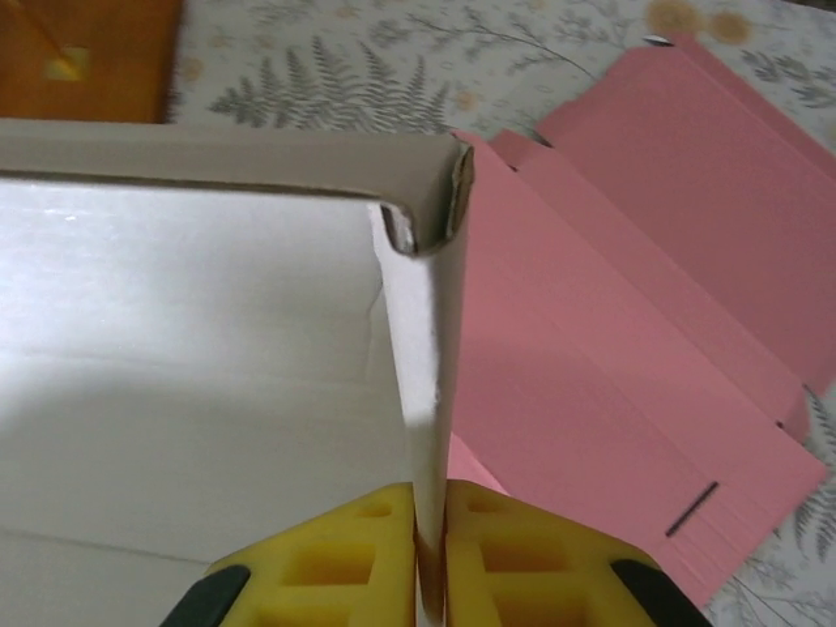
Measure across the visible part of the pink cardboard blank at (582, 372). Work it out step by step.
Real size ≈ 12.7 cm
Edge pixels: (489, 471), (649, 303)
Size in pixels = sqrt((649 - 489)^2 + (471 - 303)^2) = 232 px
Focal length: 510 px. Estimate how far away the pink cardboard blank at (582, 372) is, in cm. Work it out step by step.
Depth = focal length * real size / size in pixels = 510 * 12.7 / 232 = 27.9 cm
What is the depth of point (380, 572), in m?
0.062
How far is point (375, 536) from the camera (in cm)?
7.1
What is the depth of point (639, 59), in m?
0.338
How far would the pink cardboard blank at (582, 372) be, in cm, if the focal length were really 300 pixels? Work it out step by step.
Depth = focal length * real size / size in pixels = 300 * 12.7 / 232 = 16.4 cm
